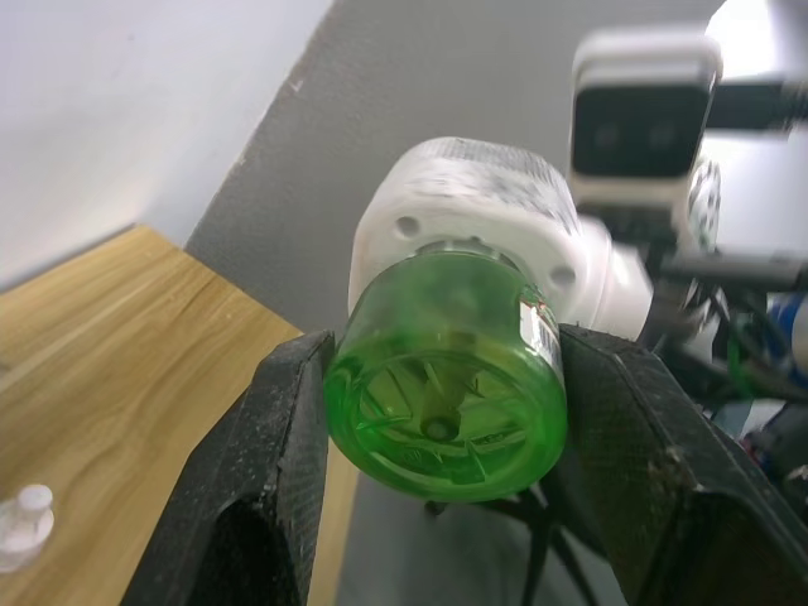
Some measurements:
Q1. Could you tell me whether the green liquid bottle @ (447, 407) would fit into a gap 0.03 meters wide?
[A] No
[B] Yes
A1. A

